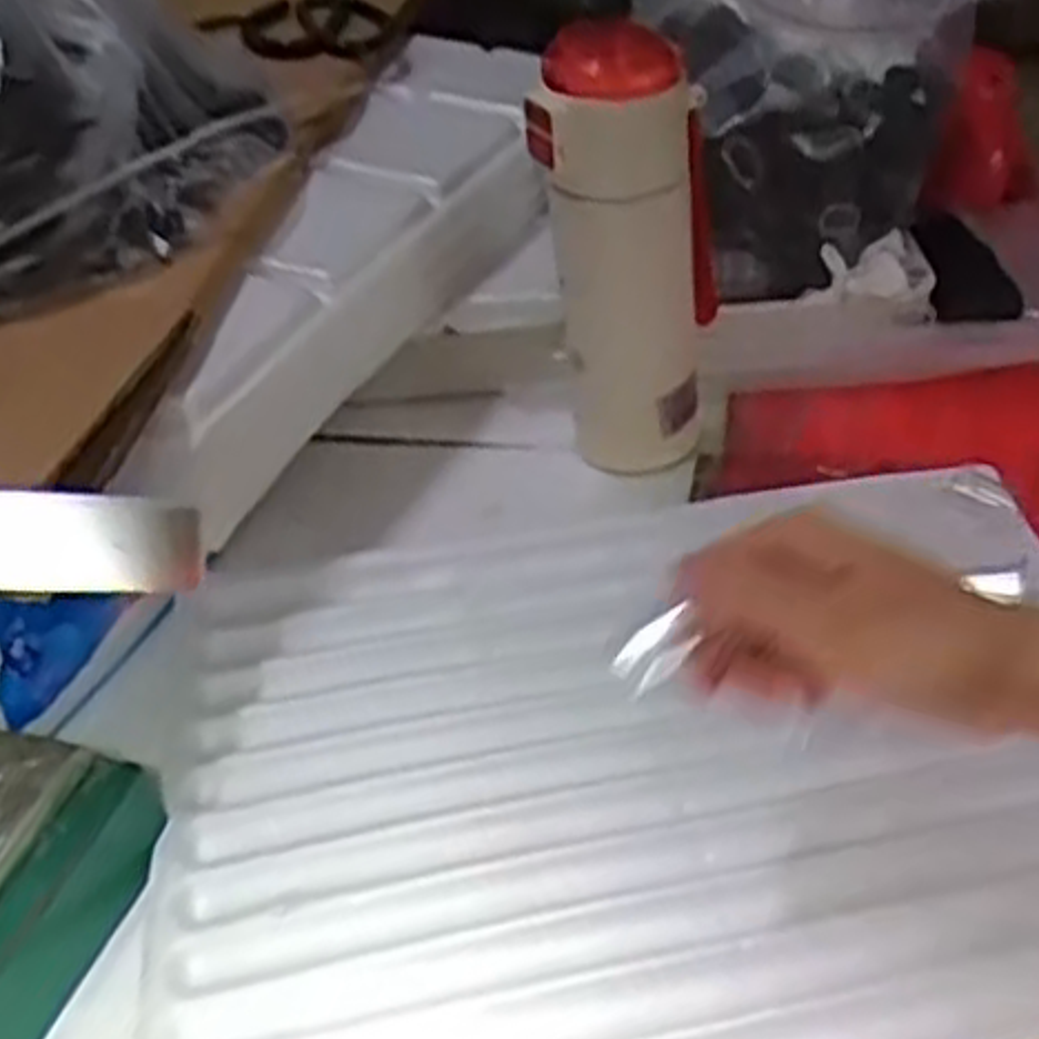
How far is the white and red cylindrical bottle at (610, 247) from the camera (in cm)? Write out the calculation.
Endpoints: (607, 20), (616, 475)
Physical span ~ 21.6 cm
Span in the image = sqrt((616 - 607)**2 + (475 - 20)**2) = 455 px
Focal length ~ 1310 px
Depth = focal length * physical span / span in the image = 1310 * 21.6 / 455 = 62.2 cm
